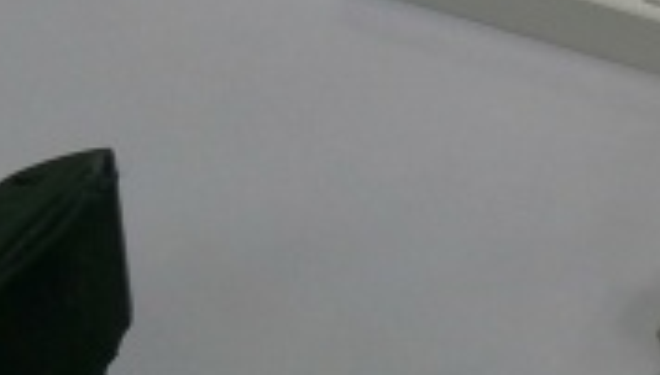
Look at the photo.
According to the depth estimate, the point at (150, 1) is 31.8 cm from the camera.
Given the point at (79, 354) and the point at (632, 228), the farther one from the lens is the point at (632, 228).
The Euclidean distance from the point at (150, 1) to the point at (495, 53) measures 13.8 cm.
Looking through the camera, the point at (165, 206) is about 24.2 cm away.
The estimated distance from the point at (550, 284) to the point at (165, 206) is 11.5 cm.
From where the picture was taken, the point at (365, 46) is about 31.2 cm away.
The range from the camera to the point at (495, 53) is 31.7 cm.
